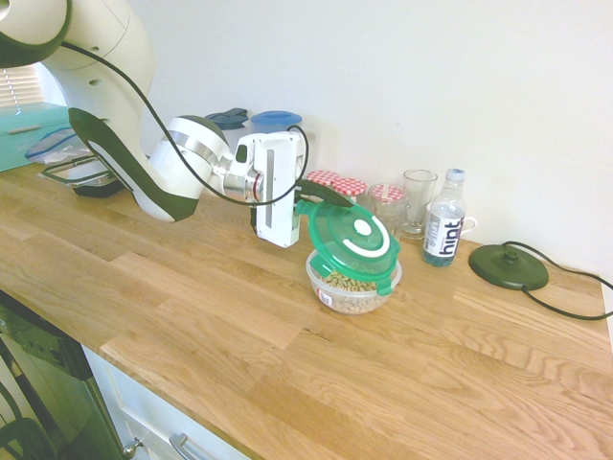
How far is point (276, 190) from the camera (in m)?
0.640
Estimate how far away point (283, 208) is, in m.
0.647
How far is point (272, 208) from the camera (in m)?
0.658
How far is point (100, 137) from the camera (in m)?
0.431
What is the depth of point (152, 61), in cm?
43.2
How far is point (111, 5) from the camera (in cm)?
35.9
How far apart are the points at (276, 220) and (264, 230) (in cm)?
3.5
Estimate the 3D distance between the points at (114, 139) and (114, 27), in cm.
12.4
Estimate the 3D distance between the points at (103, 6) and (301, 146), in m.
0.329
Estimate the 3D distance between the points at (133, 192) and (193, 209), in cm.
9.6
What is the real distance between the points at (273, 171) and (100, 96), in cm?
28.4
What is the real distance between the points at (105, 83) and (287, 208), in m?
0.328
